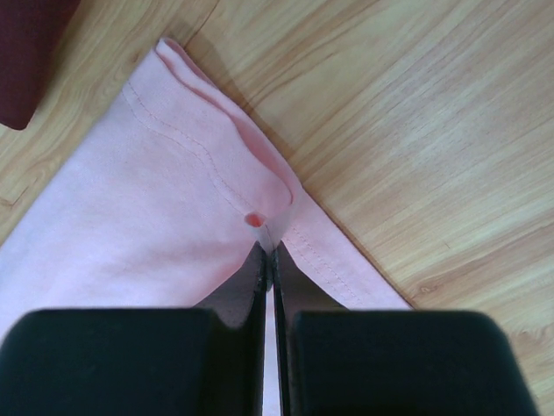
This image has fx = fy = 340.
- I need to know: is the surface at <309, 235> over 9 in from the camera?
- no
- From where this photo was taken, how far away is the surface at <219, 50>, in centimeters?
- 14.0 cm
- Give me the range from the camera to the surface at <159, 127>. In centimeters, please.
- 15.8 cm
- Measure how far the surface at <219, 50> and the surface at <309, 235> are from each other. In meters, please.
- 0.093 m
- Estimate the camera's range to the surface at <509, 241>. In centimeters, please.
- 15.4 cm
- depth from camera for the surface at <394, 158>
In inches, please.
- 5.8 in
